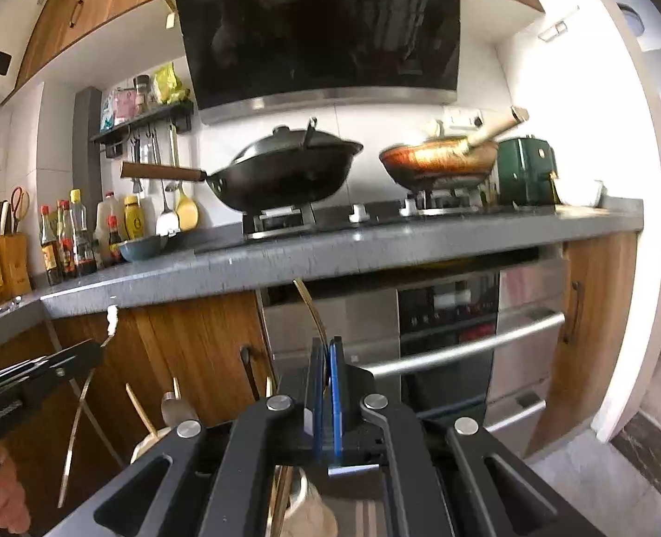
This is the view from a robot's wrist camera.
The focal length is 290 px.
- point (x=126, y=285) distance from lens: 13.5 inches.
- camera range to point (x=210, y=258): 15.0 inches.
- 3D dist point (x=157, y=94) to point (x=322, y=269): 35.6 inches.
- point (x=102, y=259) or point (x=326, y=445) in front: Point (x=326, y=445).
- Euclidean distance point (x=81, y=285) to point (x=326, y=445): 21.0 inches.
